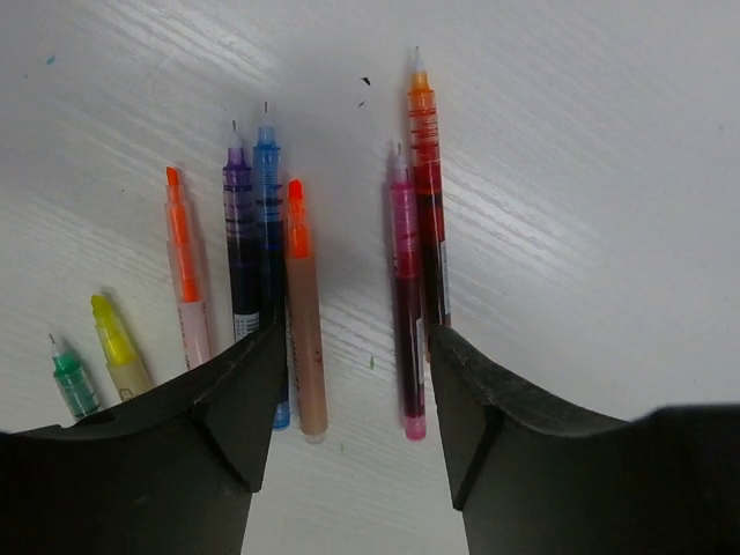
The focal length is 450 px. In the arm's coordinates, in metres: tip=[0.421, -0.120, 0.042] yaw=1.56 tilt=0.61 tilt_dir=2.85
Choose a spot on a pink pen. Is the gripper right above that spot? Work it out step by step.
Pink pen: pixel (409, 338)
Going straight down, the gripper lands at: (345, 307)
Gap right in the picture ≈ 0.023 m
Gap up in the picture ≈ -0.013 m
Picture right, in the arm's axes = (cos(yaw), sin(yaw)) = (cos(1.56), sin(1.56)) = (0.011, 1.000)
Picture up, in the arm's axes = (-sin(yaw), cos(yaw)) = (-1.000, 0.011)
Move = gap right × picture right + gap up × picture up = 0.023 × (0.011, 1.000) + (-0.013) × (-1.000, 0.011) = (0.013, 0.023) m
Target = tip + move = (0.421, -0.120) + (0.013, 0.023) = (0.434, -0.097) m
Length of the move = √(0.013² + 0.023²) = 0.026 m
Lined up (within 0.02 m)? 0.026 ≥ 0.02, so no
